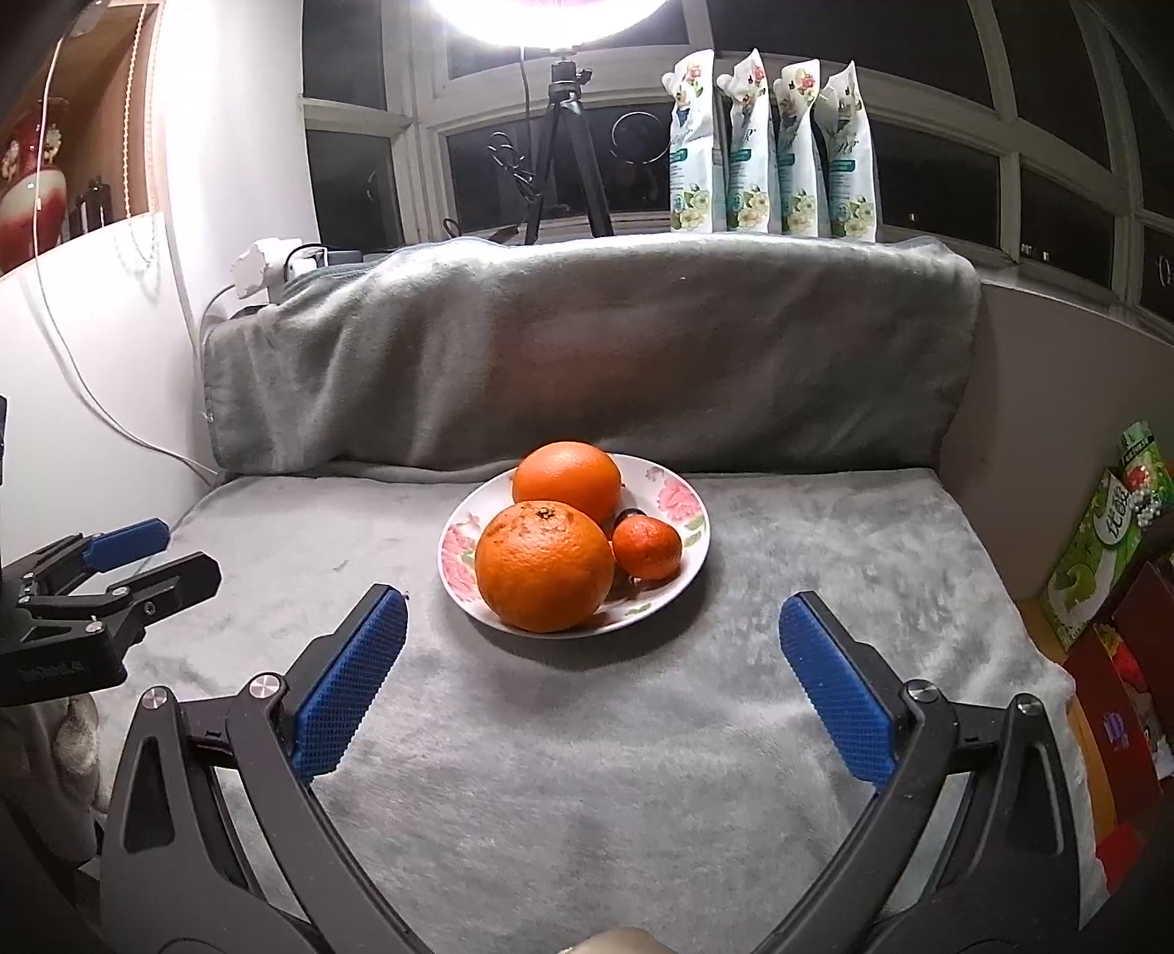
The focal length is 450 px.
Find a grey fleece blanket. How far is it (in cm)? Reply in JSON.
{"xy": [532, 796], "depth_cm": 16.5}
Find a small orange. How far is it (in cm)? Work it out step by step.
Pixel: (569, 472)
Opposite edges: (520, 464), (620, 491)
Apparent size = √((620 − 520)² + (491 − 464)²) = 104 px
Physical size ≈ 7.1 cm
Distance = focal length × physical size ÷ apparent size = 450 × 7.1 ÷ 104 = 30.7 cm
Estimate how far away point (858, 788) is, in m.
0.14
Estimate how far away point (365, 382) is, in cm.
37.4
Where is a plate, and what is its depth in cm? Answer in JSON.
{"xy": [654, 488], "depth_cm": 33.1}
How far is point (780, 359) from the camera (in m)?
0.32
